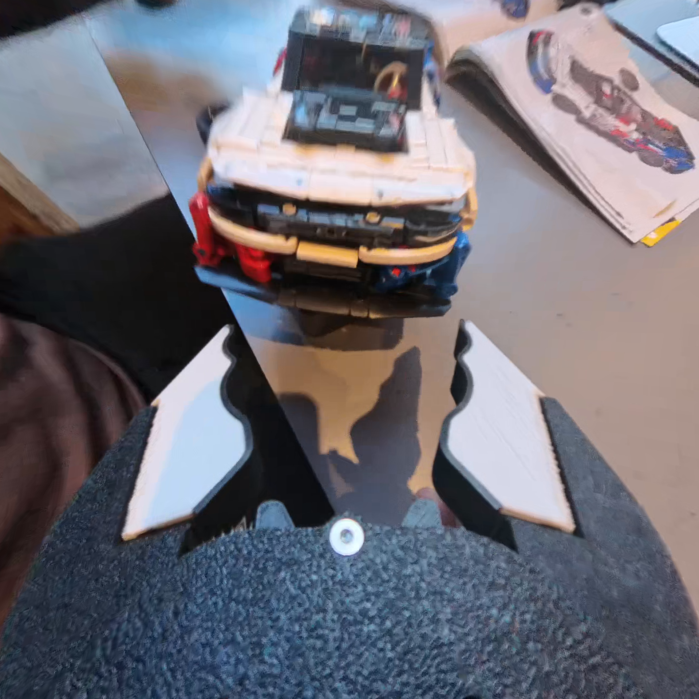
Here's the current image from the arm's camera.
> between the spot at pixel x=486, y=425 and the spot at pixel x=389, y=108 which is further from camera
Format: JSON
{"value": "spot at pixel x=389, y=108"}
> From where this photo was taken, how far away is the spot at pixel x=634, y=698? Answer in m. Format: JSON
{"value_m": 0.036}
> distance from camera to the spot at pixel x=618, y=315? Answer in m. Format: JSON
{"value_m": 0.222}
